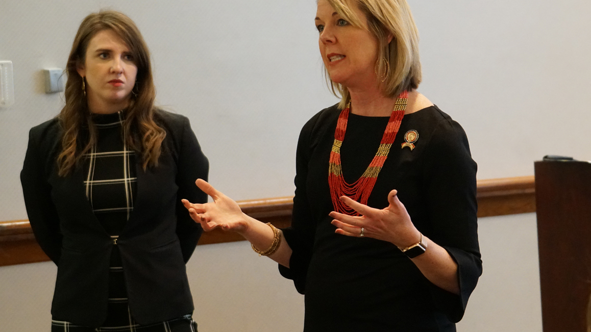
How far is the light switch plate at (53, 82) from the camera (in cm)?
484.3
